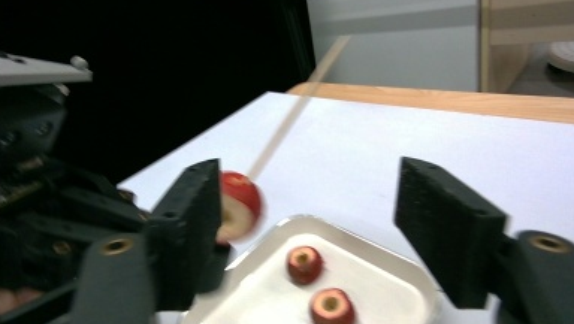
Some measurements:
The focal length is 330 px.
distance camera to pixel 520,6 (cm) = 114.7
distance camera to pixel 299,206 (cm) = 34.5
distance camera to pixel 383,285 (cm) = 23.9
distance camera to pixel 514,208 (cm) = 26.4
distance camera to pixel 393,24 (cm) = 144.5
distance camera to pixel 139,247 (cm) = 6.3
